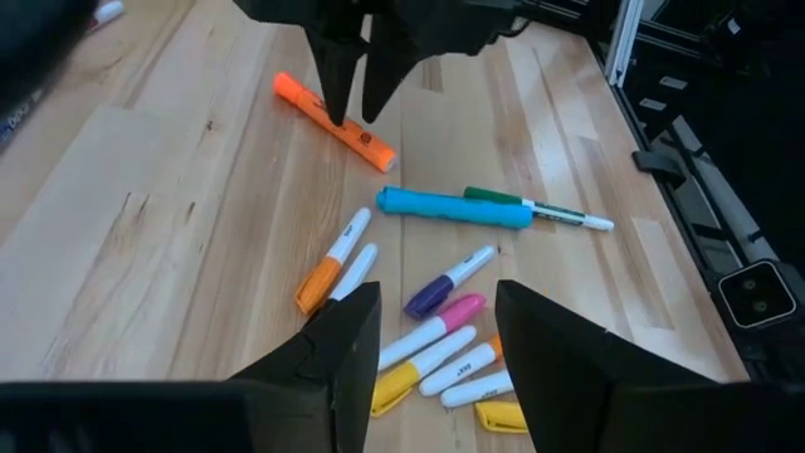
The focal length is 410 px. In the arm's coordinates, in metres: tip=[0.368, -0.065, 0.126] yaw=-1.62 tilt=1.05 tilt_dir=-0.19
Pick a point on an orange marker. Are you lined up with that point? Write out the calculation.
Orange marker: at (375, 151)
Spot straight below the gripper: (365, 427)
Gap right in the picture: about -0.007 m, ignoring height (the point only appears right of the landing spot because of the viewpoint)
Gap up in the picture: about 0.189 m
Picture right, in the arm's axes = (cos(yaw), sin(yaw)) = (cos(-1.62), sin(-1.62)) = (-0.049, -0.999)
Picture up, in the arm's axes = (-sin(yaw), cos(yaw)) = (0.999, -0.049)
Move = gap right * picture right + gap up * picture up = -0.007 * (-0.049, -0.999) + 0.189 * (0.999, -0.049) = (0.189, -0.002) m
Target = tip + move = (0.368, -0.065) + (0.189, -0.002) = (0.557, -0.067) m
Distance to move = sqrt(0.189^2 + (-0.002)^2) = 0.189 m
Lined up (within 0.02 m)? 0.189 >= 0.02, so no
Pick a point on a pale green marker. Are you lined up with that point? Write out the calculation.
Pale green marker: at (546, 212)
Spot straight below the gripper: (365, 427)
Gap right in the picture: about 0.139 m
Gap up in the picture: about 0.168 m
Picture right, in the arm's axes = (cos(yaw), sin(yaw)) = (cos(-1.62), sin(-1.62)) = (-0.049, -0.999)
Picture up, in the arm's axes = (-sin(yaw), cos(yaw)) = (0.999, -0.049)
Move = gap right * picture right + gap up * picture up = 0.139 * (-0.049, -0.999) + 0.168 * (0.999, -0.049) = (0.161, -0.147) m
Target = tip + move = (0.368, -0.065) + (0.161, -0.147) = (0.529, -0.212) m
Distance to move = sqrt(0.161^2 + (-0.147)^2) = 0.218 m
Lined up (within 0.02 m)? 0.218 >= 0.02, so no
